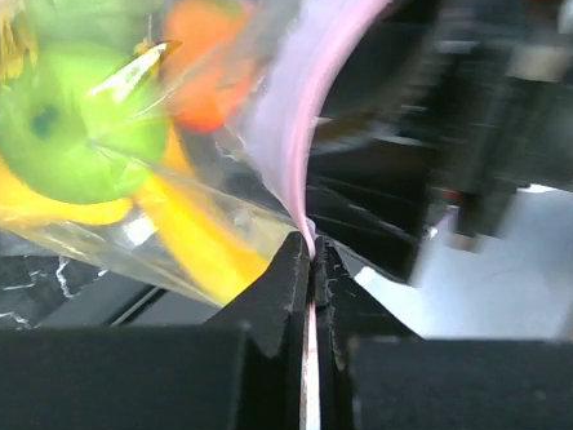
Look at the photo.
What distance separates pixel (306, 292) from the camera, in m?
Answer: 0.101
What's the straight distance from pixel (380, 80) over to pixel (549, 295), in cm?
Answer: 57.7
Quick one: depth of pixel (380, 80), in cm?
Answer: 20.0
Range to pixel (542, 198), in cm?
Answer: 62.4
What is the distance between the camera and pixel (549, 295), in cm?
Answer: 65.7
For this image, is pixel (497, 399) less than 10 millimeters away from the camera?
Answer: No.
